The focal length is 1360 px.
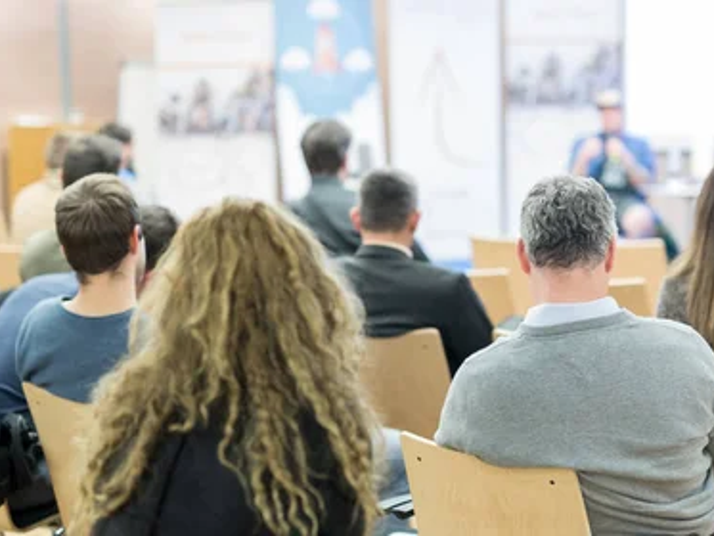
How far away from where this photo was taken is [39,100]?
10574mm

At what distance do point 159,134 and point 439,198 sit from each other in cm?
185

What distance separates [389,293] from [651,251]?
2042 mm

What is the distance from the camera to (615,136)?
25.6 feet

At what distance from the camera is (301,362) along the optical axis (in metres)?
1.90

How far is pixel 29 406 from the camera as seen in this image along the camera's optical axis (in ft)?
10.0

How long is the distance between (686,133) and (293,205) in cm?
509

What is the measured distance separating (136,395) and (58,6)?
30.3 ft

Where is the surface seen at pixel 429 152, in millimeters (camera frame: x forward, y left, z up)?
(8893, -477, 760)

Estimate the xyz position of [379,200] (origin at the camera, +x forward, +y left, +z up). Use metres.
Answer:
(4.01, -0.07, 0.20)

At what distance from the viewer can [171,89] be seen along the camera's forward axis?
8.68 m

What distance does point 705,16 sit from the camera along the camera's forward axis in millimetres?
9786

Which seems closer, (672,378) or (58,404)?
(672,378)

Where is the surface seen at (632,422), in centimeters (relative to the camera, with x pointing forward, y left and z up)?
(224, -46, -26)

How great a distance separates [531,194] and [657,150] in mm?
7871

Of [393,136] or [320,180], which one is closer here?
[320,180]

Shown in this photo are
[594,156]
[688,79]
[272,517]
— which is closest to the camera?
[272,517]

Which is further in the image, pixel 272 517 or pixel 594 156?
pixel 594 156

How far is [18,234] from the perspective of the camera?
630cm

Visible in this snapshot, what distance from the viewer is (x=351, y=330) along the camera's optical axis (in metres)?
2.00

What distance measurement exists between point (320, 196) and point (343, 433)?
366cm

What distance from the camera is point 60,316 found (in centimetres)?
306

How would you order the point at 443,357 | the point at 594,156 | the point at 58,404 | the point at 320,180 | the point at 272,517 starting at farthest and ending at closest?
1. the point at 594,156
2. the point at 320,180
3. the point at 443,357
4. the point at 58,404
5. the point at 272,517
